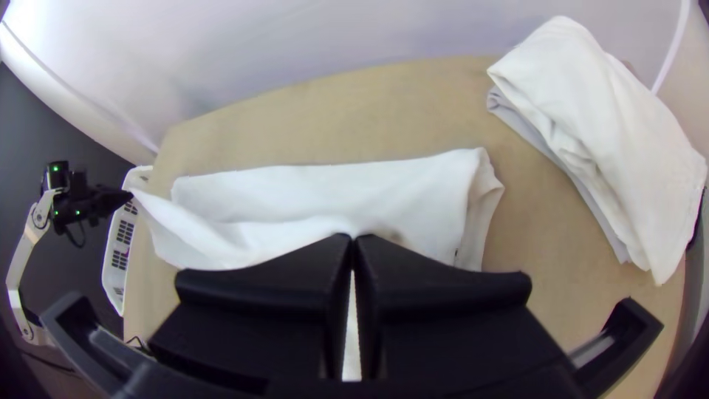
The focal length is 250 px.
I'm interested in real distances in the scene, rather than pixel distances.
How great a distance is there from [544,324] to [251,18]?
65.1cm

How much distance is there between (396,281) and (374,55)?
487mm

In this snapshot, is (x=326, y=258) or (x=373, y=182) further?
(x=373, y=182)

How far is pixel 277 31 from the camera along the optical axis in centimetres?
44.0

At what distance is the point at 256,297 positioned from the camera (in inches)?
1.44

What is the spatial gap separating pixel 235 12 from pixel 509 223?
0.569m

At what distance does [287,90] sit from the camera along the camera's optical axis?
0.464 m

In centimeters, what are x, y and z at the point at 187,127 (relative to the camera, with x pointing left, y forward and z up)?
(48.6, 61.2, 12.2)

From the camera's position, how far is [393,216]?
257 millimetres

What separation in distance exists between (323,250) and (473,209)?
21.6 cm

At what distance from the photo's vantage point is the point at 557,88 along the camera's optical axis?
18.2 centimetres

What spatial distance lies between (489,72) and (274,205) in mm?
334

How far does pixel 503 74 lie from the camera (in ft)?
0.763

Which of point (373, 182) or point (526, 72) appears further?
point (373, 182)

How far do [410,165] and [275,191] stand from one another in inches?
7.96

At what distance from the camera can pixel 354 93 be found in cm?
38.5

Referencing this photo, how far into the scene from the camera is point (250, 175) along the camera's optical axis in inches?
15.73

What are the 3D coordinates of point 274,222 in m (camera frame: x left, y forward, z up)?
(0.112, 0.337, -0.074)

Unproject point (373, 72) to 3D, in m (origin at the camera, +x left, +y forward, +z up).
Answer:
(-0.030, 0.392, 0.159)

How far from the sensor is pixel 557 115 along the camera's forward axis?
0.608ft

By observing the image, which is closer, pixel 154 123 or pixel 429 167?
pixel 429 167

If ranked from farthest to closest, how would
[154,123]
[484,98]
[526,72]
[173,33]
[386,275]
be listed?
[154,123] → [173,33] → [484,98] → [526,72] → [386,275]

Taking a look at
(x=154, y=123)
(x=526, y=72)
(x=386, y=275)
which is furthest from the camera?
(x=154, y=123)
